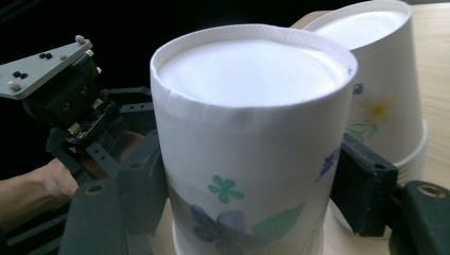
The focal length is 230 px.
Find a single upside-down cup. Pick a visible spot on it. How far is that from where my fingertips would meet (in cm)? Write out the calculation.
Where the fingertips would meet: at (242, 140), depth ≈ 11.2 cm
Single upside-down cup: at (249, 132), depth ≈ 5.3 cm
Forward = object depth - fingertip depth = 5.3 - 11.2 = -5.9 cm
Right of the fingertips ≈ -0.3 cm
Down from the fingertips ≈ -0.5 cm
Distance = √(forward² + right² + down²) = √((-5.9)² + (-0.3)² + (-0.5)²) = 5.9 cm
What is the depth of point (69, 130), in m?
0.180
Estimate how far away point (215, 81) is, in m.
0.067
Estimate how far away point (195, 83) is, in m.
0.066
